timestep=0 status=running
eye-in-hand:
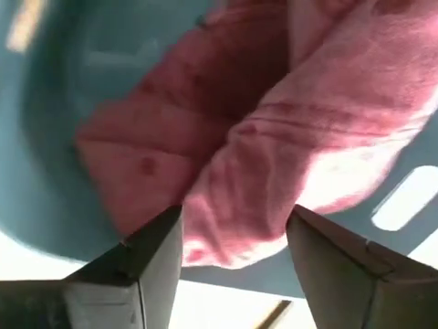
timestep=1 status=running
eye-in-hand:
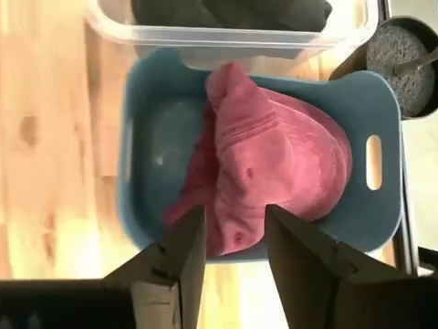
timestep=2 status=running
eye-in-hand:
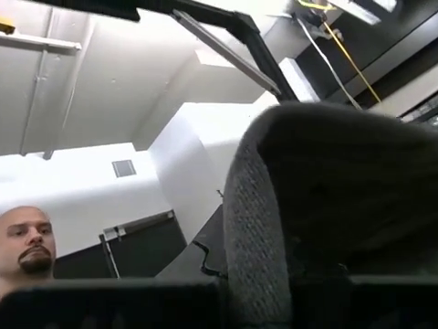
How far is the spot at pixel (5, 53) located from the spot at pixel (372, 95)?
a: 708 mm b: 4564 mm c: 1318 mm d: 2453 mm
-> b
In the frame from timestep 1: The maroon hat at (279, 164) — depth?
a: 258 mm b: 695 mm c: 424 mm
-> a
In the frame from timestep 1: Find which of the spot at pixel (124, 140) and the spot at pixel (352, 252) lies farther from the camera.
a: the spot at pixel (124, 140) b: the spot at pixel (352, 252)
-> a
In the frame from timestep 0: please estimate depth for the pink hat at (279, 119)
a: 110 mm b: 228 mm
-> a
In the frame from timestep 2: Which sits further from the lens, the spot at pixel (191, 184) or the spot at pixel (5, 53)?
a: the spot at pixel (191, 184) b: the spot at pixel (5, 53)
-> a
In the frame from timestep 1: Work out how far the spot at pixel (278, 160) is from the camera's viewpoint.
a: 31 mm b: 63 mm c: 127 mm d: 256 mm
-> d
